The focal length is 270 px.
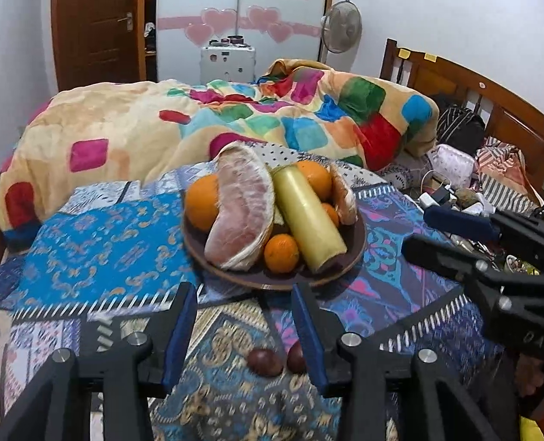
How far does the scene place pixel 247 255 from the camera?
21.5 cm

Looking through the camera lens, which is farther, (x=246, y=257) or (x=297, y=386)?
(x=246, y=257)

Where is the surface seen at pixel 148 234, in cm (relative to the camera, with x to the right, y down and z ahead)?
(-13.2, 1.5, 26.3)

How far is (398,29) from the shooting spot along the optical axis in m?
1.233

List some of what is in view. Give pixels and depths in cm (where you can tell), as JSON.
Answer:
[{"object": "wooden headboard", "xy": [482, 96]}, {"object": "long yellow fruit", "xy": [306, 218], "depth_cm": 22.6}, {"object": "colourful patchwork duvet", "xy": [244, 125], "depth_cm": 60.8}, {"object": "dark brown plate", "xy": [356, 246], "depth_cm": 25.2}]

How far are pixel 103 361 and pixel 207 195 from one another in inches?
7.46

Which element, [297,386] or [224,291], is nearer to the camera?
[297,386]

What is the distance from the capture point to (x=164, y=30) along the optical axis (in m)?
1.437

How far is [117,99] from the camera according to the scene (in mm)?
633

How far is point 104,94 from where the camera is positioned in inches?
23.71

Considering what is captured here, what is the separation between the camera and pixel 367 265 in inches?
10.21

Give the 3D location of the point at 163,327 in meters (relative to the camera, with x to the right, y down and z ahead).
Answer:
(-0.037, 0.037, 0.080)

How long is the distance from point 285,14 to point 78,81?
1.961 metres

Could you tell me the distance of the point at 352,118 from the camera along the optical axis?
28.98 inches

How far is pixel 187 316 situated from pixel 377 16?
2.079 metres

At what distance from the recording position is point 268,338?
19.0 centimetres

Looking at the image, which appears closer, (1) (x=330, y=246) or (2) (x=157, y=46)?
(1) (x=330, y=246)

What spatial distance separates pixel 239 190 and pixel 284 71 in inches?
40.77
